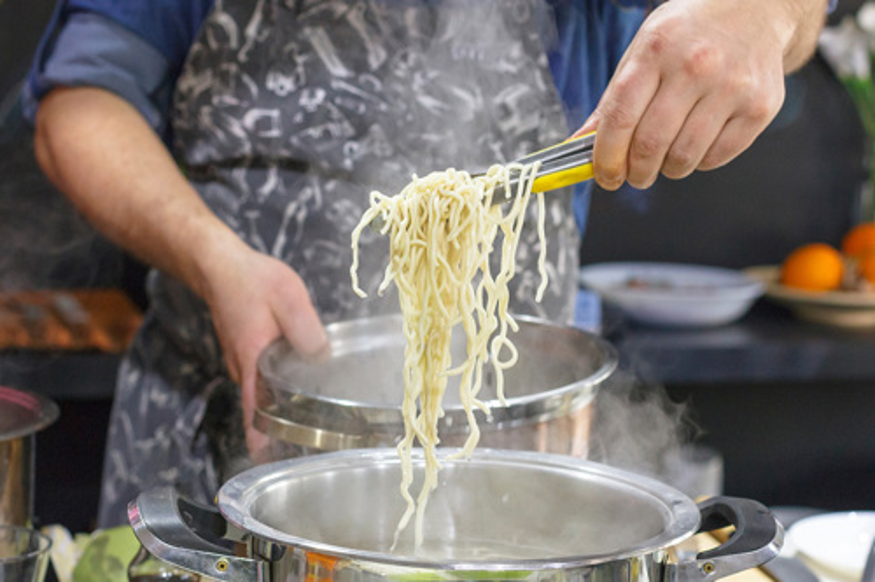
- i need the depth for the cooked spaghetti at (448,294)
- 1.02 meters.
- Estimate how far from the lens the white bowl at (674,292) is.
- 1.93 meters.
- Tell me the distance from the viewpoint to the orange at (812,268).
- 2.00 meters.
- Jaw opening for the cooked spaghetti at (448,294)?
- 0.11 meters.
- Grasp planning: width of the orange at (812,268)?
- 0.08 meters.
